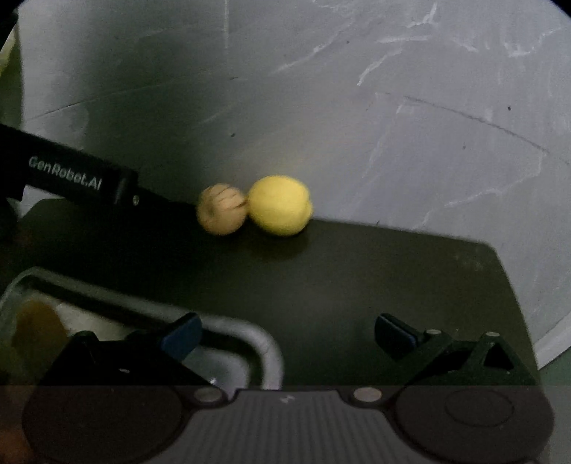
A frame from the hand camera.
### How far is the spot at pixel (288, 301) from me, looking through this camera?
Maybe 0.208 m.

### How far does the camera sit from the spot at pixel (284, 229)?
0.231 m from the camera.

### Measure the straight-line distance from the spot at pixel (471, 143) to the spot at pixel (288, 301).
~0.212 m

### Checking: how far is the spot at pixel (333, 303) from my camera right now?
Estimated at 0.208 m.

### Has the spot at pixel (453, 328) got more than 0.08 m of space between it and the camera? True or false?
True

### Tell me the distance between the camera and the spot at pixel (269, 187).
The camera is 0.228 m from the spot at pixel (269, 187).

